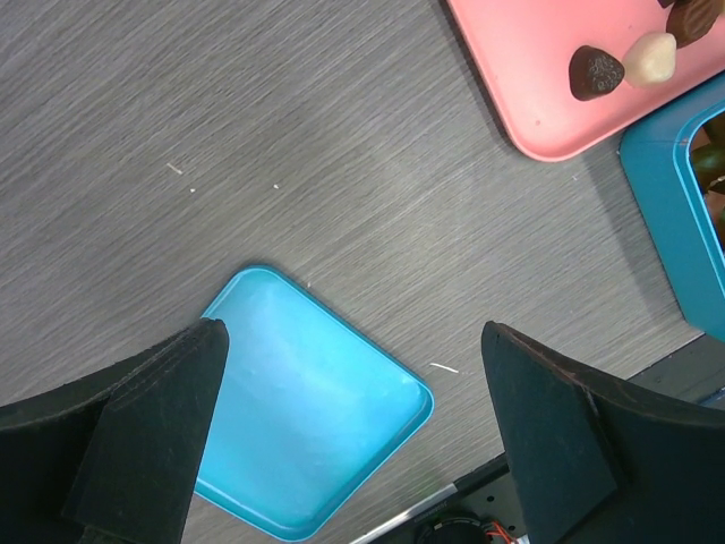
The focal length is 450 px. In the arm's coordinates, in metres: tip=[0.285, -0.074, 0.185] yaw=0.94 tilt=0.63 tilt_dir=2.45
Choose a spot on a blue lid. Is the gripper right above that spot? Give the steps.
Blue lid: at (315, 407)
Spot straight below the gripper: (343, 241)
Gap right in the picture ≈ -0.023 m
Gap up in the picture ≈ -0.132 m
Picture right, in the arm's axes = (cos(yaw), sin(yaw)) = (cos(0.94), sin(0.94)) = (0.590, 0.808)
Picture up, in the arm's axes = (-sin(yaw), cos(yaw)) = (-0.808, 0.590)
Move = gap right × picture right + gap up × picture up = -0.023 × (0.590, 0.808) + (-0.132) × (-0.808, 0.590) = (0.093, -0.096) m
New position = tip + move = (0.285, -0.074) + (0.093, -0.096) = (0.378, -0.170) m
Distance to move = √(0.093² + (-0.096)²) = 0.134 m
Lined up (within 0.02 m)? 0.134 ≥ 0.02, so no
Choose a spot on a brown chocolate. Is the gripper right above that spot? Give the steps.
Brown chocolate: at (595, 70)
Spot straight below the gripper: (343, 241)
Gap right in the picture ≈ 0.158 m
Gap up in the picture ≈ 0.112 m
Picture right, in the arm's axes = (cos(yaw), sin(yaw)) = (cos(0.94), sin(0.94)) = (0.590, 0.808)
Picture up, in the arm's axes = (-sin(yaw), cos(yaw)) = (-0.808, 0.590)
Move = gap right × picture right + gap up × picture up = 0.158 × (0.590, 0.808) + 0.112 × (-0.808, 0.590) = (0.003, 0.194) m
New position = tip + move = (0.285, -0.074) + (0.003, 0.194) = (0.288, 0.120) m
Distance to move = √(0.003² + 0.194²) = 0.194 m
Lined up (within 0.02 m)? 0.194 ≥ 0.02, so no
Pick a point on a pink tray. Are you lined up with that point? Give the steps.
Pink tray: at (522, 40)
Spot straight below the gripper: (343, 241)
Gap right in the picture ≈ 0.114 m
Gap up in the picture ≈ 0.132 m
Picture right, in the arm's axes = (cos(yaw), sin(yaw)) = (cos(0.94), sin(0.94)) = (0.590, 0.808)
Picture up, in the arm's axes = (-sin(yaw), cos(yaw)) = (-0.808, 0.590)
Move = gap right × picture right + gap up × picture up = 0.114 × (0.590, 0.808) + 0.132 × (-0.808, 0.590) = (-0.039, 0.170) m
New position = tip + move = (0.285, -0.074) + (-0.039, 0.170) = (0.246, 0.096) m
Distance to move = √((-0.039)² + 0.170²) = 0.174 m
Lined up (within 0.02 m)? 0.174 ≥ 0.02, so no
